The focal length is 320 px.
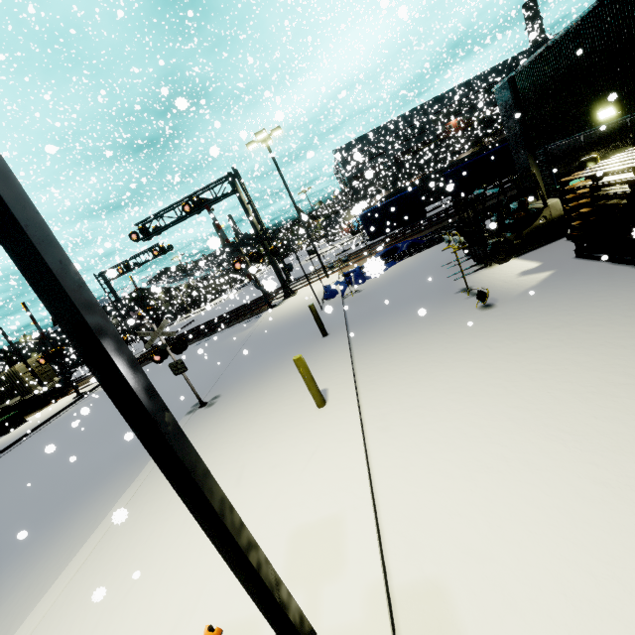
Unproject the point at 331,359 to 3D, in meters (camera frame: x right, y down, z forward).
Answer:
(0.38, 1.12, 8.45)

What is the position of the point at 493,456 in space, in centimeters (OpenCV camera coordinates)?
(211, 167, 381)

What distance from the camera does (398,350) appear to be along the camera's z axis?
755 cm

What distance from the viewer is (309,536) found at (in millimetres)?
3764

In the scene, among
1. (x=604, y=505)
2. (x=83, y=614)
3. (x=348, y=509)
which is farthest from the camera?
(x=83, y=614)

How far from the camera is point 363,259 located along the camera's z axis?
75.3 ft

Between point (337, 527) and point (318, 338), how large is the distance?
711 centimetres

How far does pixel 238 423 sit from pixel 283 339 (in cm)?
536

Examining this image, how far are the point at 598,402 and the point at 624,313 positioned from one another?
7.68 ft

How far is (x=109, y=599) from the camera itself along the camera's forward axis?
4242mm

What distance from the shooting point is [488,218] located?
17.0 metres

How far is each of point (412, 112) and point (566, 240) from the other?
189ft

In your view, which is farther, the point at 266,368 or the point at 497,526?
the point at 266,368

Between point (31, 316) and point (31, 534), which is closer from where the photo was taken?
point (31, 534)

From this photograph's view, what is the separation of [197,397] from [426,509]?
7646 mm

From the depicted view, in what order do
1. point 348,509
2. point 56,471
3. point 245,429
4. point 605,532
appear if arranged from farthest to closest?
point 56,471
point 245,429
point 348,509
point 605,532

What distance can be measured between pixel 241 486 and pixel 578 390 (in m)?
5.12

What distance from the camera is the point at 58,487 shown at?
952 centimetres

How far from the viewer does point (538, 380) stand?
464 centimetres

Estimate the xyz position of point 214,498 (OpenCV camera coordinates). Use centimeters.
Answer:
(-73, 128, 225)

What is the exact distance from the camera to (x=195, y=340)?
2452cm

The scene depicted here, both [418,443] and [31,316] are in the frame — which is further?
[31,316]

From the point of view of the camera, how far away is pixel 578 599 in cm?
240
